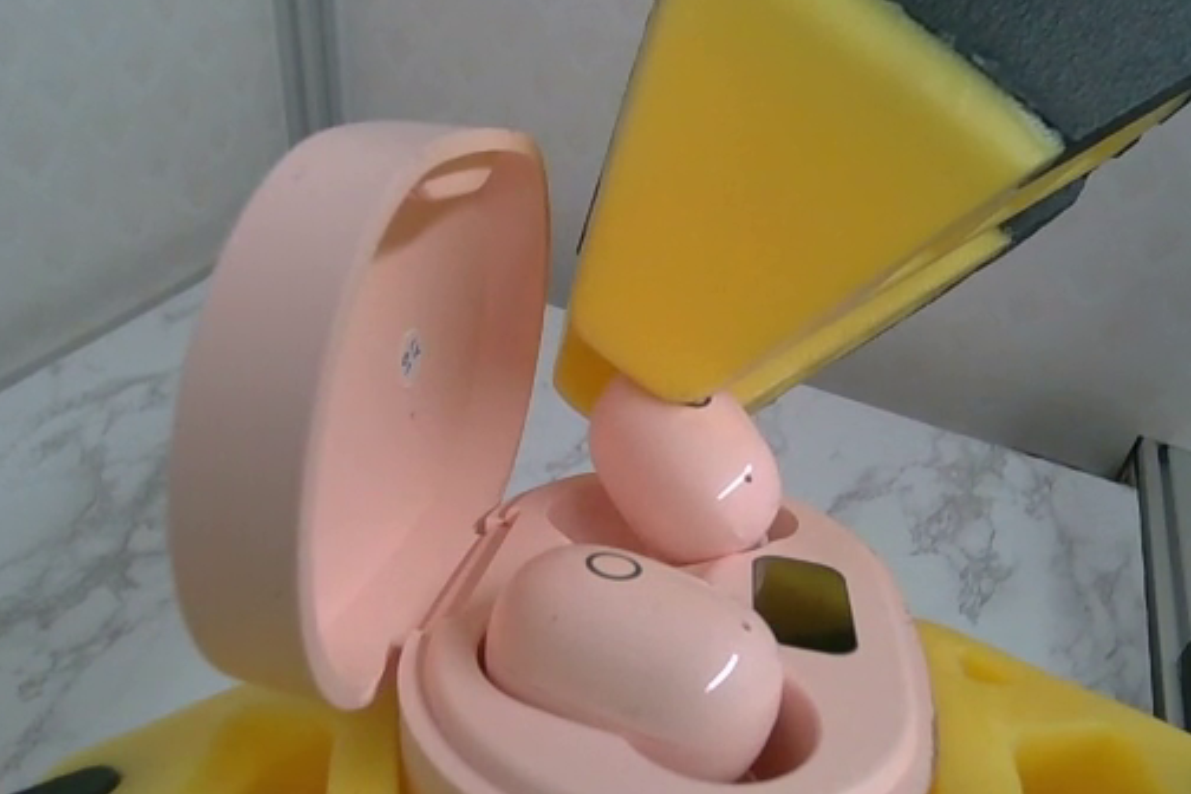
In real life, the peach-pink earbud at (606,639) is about 2.0 centimetres long.
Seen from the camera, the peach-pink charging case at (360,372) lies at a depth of 6.7 centimetres.
